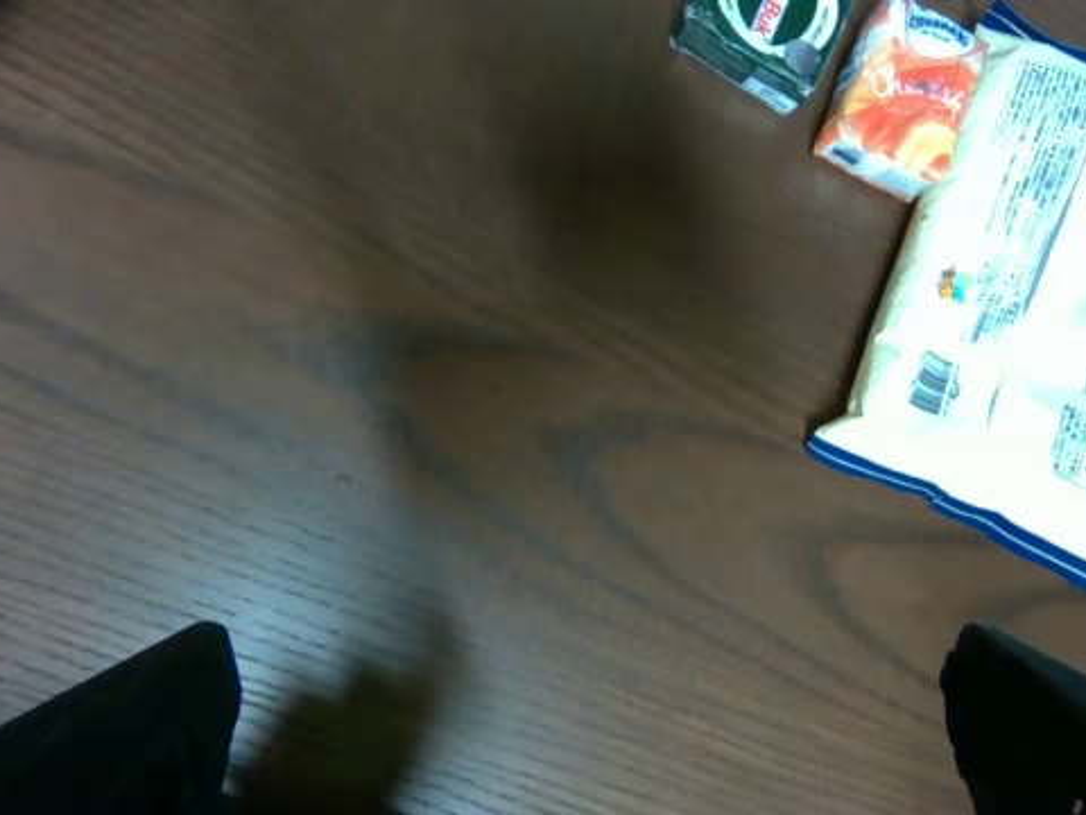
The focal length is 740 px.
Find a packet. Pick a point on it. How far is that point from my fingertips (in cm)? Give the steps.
Where the fingertips would meet: pixel (577, 669), depth ≈ 9.5 cm
Packet: pixel (908, 78), depth ≈ 30.4 cm
Ahead = object depth - fingertip depth = 30.4 - 9.5 = 20.9 cm
Right of the fingertips ≈ 13.6 cm
Down from the fingertips ≈ -17.1 cm
Total distance = √(ahead² + right² + down²) = √(20.9² + 13.6² + (-17.1)²) = 30.2 cm
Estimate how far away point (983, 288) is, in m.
0.302
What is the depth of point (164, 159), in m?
0.266
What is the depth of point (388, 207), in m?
0.283
